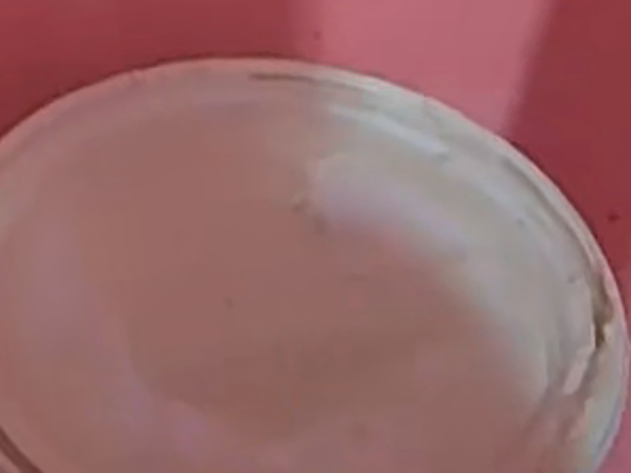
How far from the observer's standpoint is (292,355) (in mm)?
341

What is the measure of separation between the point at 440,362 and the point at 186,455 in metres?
0.072

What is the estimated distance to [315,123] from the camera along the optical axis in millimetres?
394

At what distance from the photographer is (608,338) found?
0.342 metres

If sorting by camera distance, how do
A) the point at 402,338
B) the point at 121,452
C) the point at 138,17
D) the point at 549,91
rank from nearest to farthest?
the point at 121,452, the point at 402,338, the point at 138,17, the point at 549,91

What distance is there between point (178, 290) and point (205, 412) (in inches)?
1.58

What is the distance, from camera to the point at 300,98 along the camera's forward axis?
0.401 metres

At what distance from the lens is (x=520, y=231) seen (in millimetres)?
373

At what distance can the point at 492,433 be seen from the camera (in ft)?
1.057

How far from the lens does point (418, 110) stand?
1.321 ft

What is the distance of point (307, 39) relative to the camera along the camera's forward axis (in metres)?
0.443

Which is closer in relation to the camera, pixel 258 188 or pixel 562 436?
pixel 562 436

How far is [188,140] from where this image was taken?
38.5cm

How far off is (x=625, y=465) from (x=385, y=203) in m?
0.469

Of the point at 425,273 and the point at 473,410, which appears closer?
the point at 473,410

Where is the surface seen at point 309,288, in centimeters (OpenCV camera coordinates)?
(-0.2, 1.4, 35.6)

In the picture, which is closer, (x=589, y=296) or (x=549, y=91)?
(x=589, y=296)

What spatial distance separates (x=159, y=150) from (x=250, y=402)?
89 millimetres

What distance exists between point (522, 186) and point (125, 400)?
0.135 metres

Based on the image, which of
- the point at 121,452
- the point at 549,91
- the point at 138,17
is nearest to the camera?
the point at 121,452

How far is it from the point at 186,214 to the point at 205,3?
0.091m

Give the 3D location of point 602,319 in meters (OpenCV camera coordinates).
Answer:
(0.075, 0.022, 0.349)

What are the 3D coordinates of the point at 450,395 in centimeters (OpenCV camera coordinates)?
(3.4, 4.0, 33.3)
